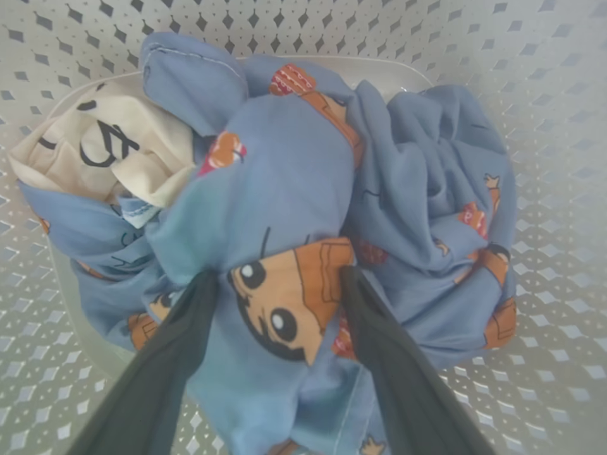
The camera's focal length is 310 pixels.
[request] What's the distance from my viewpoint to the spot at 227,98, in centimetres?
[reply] Roughly 12.3 cm
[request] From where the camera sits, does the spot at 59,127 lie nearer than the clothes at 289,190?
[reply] No
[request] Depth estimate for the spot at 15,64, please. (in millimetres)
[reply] Roughly 115 mm
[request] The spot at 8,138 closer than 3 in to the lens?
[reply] No
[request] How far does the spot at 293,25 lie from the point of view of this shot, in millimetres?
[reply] Roughly 151 mm
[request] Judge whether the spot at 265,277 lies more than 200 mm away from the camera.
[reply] No
